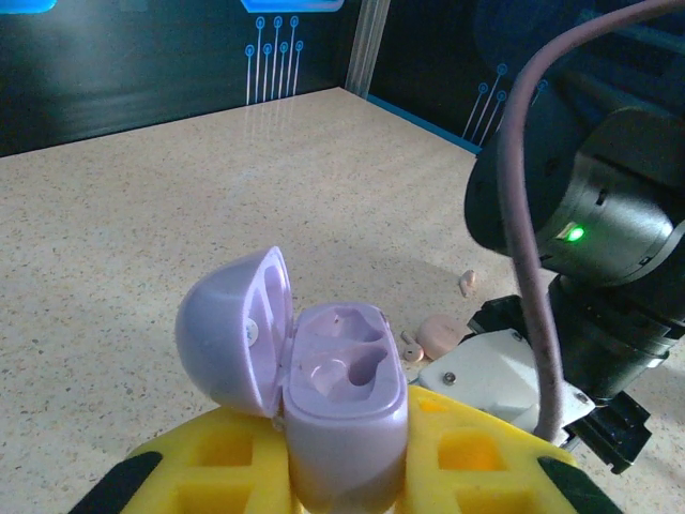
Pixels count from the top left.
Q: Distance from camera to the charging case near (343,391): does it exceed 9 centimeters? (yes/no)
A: no
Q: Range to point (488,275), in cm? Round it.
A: Its depth is about 47 centimeters.
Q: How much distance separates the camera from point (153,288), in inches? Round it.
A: Looks like 14 inches.
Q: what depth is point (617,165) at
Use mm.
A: 139 millimeters or so.
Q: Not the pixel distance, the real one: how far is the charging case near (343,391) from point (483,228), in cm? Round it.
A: 12 centimeters or so.
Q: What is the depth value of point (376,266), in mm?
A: Somewhere near 447 millimeters.
